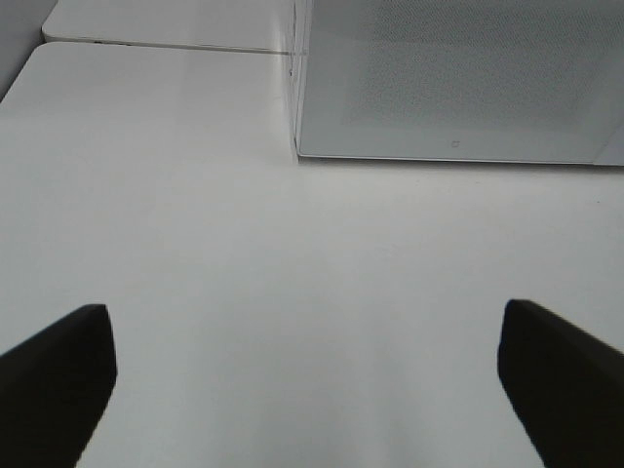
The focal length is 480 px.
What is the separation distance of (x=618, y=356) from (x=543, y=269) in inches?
15.22

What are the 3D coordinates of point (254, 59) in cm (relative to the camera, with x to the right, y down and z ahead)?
(-7.4, -20.3, 64.1)

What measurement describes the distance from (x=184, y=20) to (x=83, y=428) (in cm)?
68.1

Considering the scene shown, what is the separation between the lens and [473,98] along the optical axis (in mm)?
448

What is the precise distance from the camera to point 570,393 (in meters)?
0.094

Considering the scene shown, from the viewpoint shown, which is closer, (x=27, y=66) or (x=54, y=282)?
(x=54, y=282)

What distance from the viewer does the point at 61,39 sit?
64.4 centimetres

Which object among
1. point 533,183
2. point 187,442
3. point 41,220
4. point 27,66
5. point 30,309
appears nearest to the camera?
point 187,442

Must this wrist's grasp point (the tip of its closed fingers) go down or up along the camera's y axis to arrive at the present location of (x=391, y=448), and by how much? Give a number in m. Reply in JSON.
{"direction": "down", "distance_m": 0.130}

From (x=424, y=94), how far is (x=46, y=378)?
0.407m

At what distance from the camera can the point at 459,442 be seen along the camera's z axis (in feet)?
1.113

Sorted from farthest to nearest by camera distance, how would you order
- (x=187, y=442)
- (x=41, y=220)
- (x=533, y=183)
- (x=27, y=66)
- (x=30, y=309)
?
(x=27, y=66) → (x=533, y=183) → (x=41, y=220) → (x=30, y=309) → (x=187, y=442)

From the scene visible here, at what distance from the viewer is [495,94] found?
445 mm

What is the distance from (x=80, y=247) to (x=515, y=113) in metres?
0.418

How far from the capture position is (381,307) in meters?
0.405

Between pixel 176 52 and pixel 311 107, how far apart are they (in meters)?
0.287

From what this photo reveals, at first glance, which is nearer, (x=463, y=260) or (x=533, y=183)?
(x=463, y=260)

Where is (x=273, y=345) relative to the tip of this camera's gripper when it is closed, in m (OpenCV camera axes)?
(-0.029, 0.072, 0.256)

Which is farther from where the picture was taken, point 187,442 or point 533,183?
point 533,183

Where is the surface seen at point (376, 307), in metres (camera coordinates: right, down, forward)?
(0.056, 0.080, 0.405)

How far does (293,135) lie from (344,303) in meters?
0.198

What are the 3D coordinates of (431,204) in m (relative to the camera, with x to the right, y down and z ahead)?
(0.123, -0.009, 0.488)

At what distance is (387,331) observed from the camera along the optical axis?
39.1cm

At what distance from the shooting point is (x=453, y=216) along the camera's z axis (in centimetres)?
47.9

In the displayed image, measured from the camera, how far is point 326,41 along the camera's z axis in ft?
1.295

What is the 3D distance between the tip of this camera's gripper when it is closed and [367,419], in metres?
0.255

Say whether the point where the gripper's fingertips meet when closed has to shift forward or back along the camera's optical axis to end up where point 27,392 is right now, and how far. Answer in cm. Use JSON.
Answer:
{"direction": "back", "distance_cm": 3.5}
